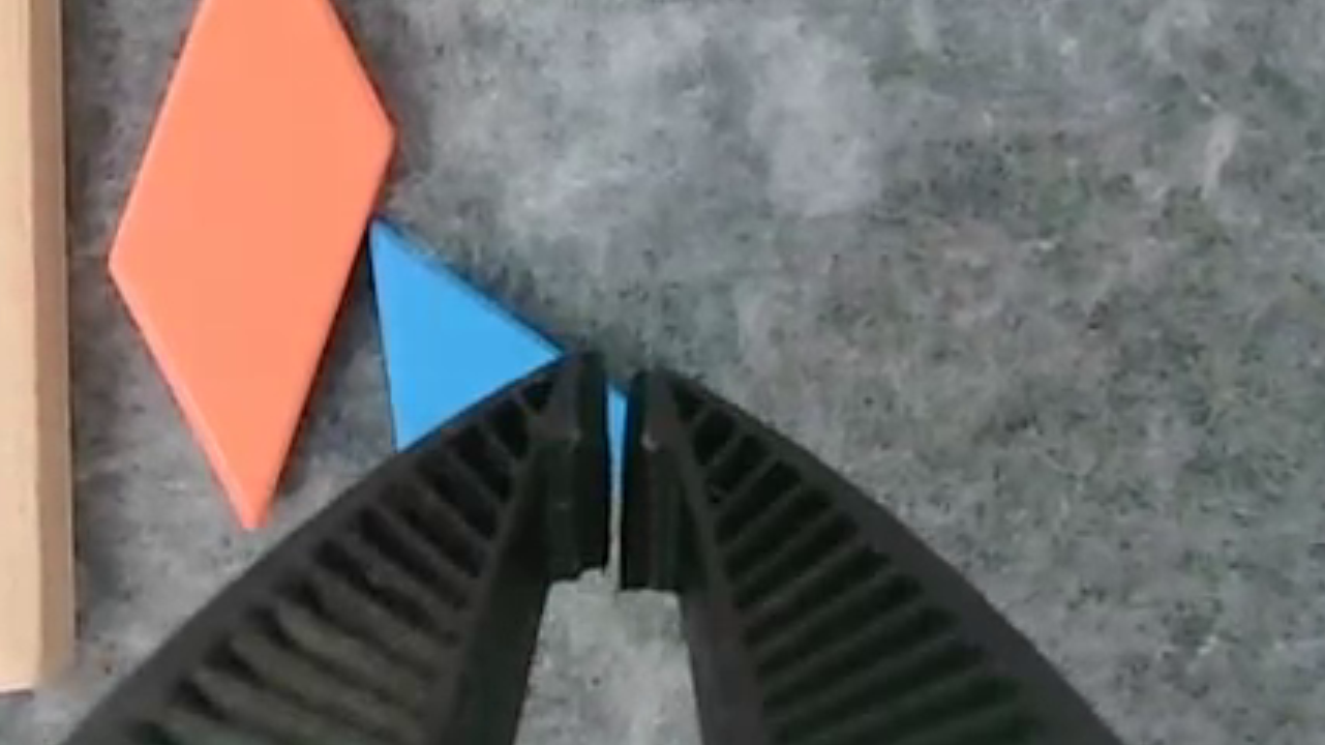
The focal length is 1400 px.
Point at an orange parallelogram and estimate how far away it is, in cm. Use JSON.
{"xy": [252, 197], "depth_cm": 15.9}
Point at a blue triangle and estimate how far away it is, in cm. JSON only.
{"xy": [445, 336], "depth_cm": 16.2}
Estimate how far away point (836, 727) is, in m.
0.089
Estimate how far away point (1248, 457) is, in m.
0.174
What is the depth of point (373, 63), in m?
0.169
